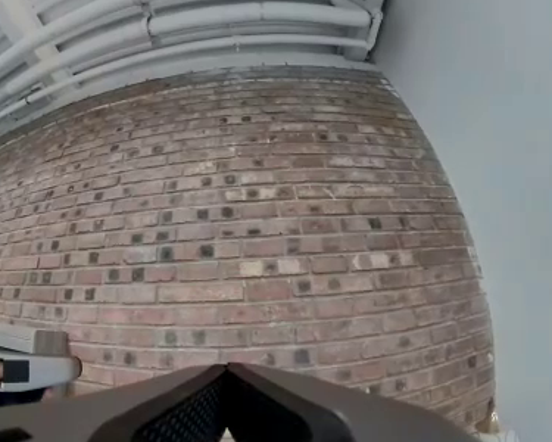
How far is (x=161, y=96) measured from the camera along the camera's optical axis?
35.51 inches

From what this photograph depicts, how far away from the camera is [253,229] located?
63.5 cm

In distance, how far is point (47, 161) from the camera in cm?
69.5

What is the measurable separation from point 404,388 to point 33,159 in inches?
67.76

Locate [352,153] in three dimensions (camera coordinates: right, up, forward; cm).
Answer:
(27.7, 24.2, 81.5)

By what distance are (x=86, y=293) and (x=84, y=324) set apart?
0.094m

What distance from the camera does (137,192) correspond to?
65.4cm

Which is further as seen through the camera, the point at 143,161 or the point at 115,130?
the point at 115,130

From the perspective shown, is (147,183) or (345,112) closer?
(147,183)

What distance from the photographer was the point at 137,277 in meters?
0.528

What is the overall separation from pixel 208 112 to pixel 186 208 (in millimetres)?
456

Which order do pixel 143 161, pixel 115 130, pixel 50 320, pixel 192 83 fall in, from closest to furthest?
pixel 50 320 → pixel 143 161 → pixel 115 130 → pixel 192 83

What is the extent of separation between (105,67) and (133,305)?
3.706 feet

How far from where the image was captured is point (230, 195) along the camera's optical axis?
26.73 inches

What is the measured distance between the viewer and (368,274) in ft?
2.020

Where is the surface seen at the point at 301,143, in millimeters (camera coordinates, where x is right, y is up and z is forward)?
(93, 275, 809)

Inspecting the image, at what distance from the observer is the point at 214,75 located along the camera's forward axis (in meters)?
0.995

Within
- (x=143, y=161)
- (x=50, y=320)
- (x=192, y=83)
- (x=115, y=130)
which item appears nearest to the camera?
(x=50, y=320)

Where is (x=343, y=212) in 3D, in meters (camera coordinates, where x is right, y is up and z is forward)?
(0.206, 0.027, 0.695)

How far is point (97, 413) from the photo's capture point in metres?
0.038

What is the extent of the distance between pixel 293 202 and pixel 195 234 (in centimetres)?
30.8

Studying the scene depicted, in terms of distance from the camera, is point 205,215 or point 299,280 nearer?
point 299,280

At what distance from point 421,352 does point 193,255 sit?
27.68 inches
